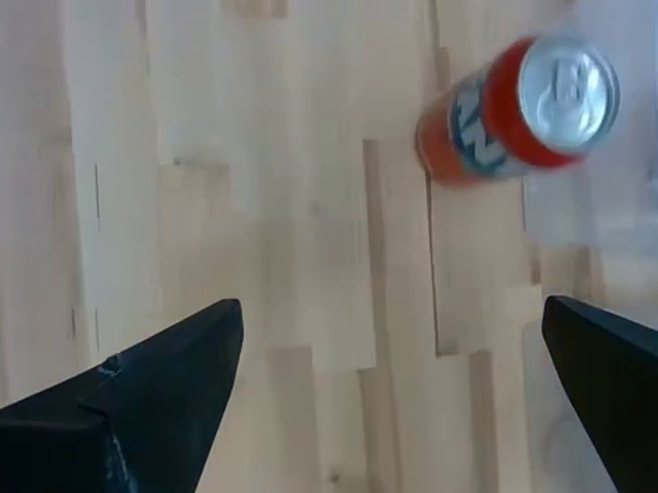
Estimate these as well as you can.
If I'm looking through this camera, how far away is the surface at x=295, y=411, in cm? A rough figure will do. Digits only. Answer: 30
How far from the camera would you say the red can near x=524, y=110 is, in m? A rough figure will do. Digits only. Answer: 0.19
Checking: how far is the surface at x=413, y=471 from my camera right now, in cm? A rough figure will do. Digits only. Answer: 31
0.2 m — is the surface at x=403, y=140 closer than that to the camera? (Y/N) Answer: N.
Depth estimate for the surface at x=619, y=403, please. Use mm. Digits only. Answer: 78
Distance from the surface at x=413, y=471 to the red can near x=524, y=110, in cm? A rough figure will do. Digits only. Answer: 25
